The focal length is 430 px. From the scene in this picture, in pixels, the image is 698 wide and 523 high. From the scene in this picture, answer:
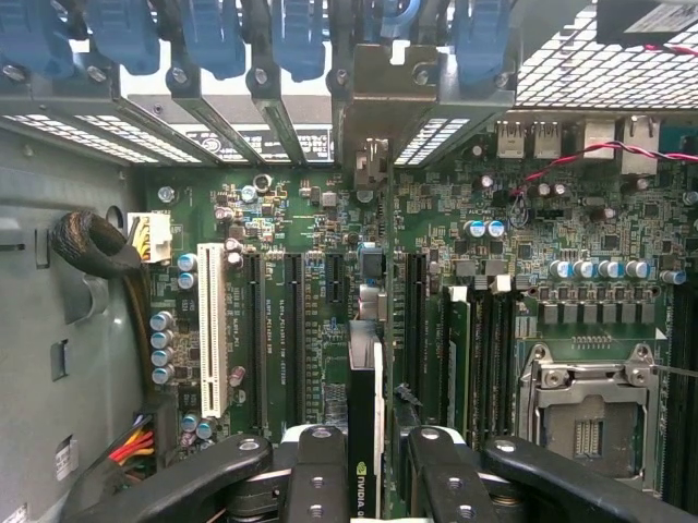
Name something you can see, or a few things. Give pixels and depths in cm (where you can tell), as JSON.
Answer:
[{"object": "gpu", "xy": [362, 398]}, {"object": "mobo", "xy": [316, 218], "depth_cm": 21.9}]

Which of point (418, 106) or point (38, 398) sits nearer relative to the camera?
point (418, 106)

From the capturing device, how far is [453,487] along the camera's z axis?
81 mm

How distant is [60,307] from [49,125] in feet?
0.23

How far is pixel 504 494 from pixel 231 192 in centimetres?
17.8

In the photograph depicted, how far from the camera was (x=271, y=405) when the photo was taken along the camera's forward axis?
0.22m

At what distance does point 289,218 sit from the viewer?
0.22 metres

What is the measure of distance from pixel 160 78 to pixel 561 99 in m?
0.15

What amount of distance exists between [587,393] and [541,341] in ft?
0.12

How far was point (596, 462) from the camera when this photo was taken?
9.01 inches

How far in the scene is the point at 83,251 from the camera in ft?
0.51

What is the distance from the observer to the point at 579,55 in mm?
127

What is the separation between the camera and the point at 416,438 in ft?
0.35

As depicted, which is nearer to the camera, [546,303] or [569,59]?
[569,59]

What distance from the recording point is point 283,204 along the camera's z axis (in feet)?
0.71

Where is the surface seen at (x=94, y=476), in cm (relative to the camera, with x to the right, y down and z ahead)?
(-10.1, 8.3, 16.8)

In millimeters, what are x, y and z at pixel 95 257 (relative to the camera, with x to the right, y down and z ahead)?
(-93, -3, 157)

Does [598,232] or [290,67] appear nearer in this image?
[290,67]
